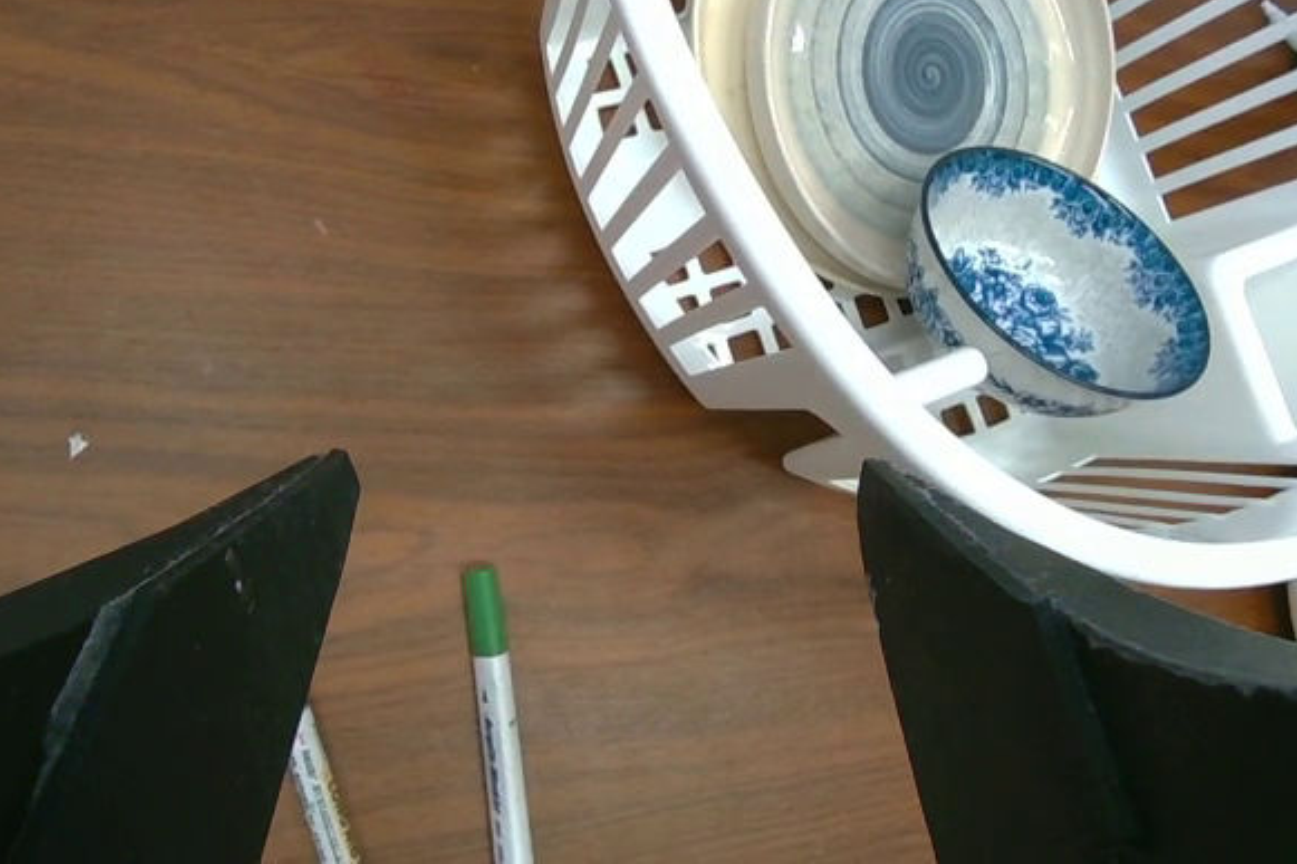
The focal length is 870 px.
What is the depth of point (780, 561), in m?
0.359
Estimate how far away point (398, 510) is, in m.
0.315
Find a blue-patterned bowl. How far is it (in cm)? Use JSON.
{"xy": [1034, 271], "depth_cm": 36.9}
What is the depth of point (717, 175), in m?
0.200
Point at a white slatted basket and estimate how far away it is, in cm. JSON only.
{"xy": [722, 304], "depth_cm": 25.4}
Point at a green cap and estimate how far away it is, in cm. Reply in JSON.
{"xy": [481, 583], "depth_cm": 31.3}
